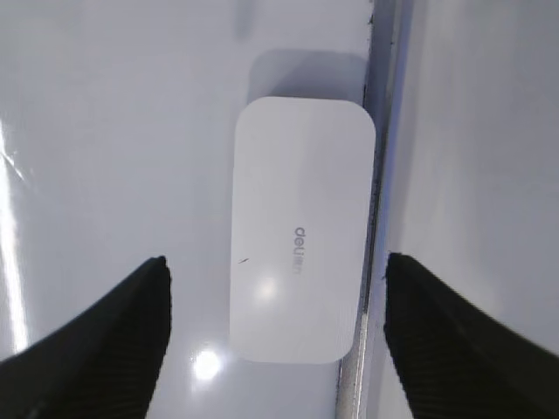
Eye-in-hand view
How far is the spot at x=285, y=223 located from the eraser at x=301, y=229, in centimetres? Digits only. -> 0.8
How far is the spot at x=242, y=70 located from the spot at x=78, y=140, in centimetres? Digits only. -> 9.1
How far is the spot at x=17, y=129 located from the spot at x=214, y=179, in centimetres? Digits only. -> 10.2
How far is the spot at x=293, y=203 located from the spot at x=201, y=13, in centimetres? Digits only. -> 10.1
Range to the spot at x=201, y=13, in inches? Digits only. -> 8.0
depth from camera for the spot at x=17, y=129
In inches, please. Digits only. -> 8.6
